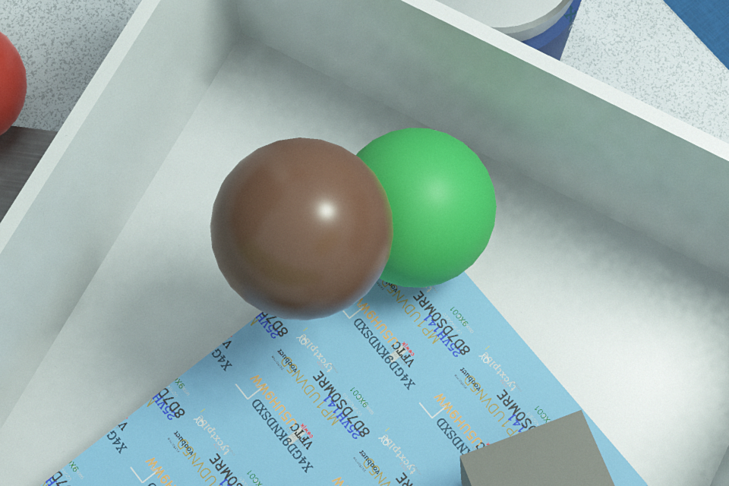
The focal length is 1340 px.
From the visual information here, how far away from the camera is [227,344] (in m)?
0.58

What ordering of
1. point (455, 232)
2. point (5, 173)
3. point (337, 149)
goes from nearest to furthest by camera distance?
point (337, 149) → point (455, 232) → point (5, 173)

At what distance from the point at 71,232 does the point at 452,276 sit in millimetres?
159

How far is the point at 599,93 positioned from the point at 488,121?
85 millimetres

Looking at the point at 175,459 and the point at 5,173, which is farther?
the point at 5,173

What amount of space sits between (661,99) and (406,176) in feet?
0.57

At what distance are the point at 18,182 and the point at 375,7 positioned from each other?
0.654 feet

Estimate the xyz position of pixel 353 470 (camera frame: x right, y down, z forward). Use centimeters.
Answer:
(-0.5, 9.6, 56.6)

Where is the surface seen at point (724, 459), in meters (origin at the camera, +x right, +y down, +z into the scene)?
(0.157, 0.095, 0.587)

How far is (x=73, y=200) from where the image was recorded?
541mm

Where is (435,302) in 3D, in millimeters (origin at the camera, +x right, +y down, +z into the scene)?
(31, 26, 585)

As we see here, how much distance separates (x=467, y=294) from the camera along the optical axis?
586mm

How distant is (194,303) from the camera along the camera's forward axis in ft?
2.01

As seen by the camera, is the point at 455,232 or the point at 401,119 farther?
the point at 401,119

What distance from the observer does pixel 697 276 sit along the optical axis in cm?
61.6

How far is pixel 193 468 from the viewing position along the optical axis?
56.6 cm

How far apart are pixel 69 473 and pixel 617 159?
26.4 cm

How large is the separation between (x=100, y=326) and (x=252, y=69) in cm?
14.1

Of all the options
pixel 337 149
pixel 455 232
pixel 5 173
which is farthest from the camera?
pixel 5 173

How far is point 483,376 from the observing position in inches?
22.70

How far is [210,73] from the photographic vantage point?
0.63 meters

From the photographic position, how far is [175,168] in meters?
0.63
